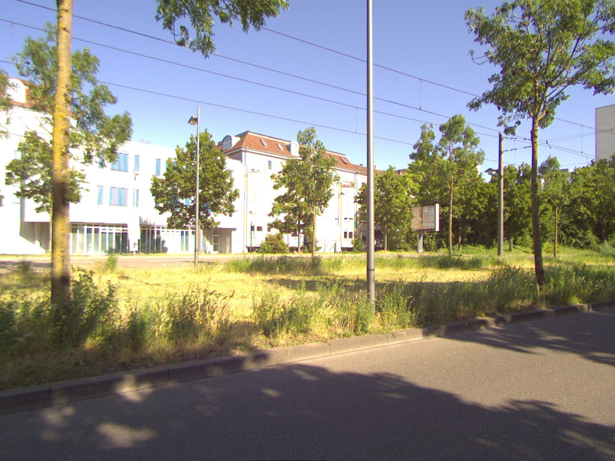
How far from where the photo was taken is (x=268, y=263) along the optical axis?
51.0 feet

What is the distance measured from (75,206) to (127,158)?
21.9ft

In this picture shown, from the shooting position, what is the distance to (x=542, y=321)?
23.0ft

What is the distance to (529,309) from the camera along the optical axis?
7.44m

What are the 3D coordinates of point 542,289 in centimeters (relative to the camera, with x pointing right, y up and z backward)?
(513, -123, -850)

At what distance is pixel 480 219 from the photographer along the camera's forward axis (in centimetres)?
5084

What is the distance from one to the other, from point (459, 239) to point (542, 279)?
42.1m

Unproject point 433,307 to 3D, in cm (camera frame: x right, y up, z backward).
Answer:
(207, -123, -636)

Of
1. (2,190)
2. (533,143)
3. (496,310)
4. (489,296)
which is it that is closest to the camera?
(496,310)

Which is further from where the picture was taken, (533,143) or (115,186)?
(115,186)

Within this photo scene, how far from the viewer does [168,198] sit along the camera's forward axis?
30933mm

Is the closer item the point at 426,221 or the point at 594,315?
the point at 594,315

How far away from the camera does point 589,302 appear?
875cm

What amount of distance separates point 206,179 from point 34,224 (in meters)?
19.3

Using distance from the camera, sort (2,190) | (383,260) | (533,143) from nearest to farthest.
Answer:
(533,143) < (383,260) < (2,190)

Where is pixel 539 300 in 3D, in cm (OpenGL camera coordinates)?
(477, -138, -802)

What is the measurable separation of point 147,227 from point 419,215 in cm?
2965

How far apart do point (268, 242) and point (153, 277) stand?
119 feet

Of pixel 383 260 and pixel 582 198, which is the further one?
pixel 582 198

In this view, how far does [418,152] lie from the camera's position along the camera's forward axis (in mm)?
22602

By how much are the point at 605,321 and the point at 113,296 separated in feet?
31.6

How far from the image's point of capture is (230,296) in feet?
25.2

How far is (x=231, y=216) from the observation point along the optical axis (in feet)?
148
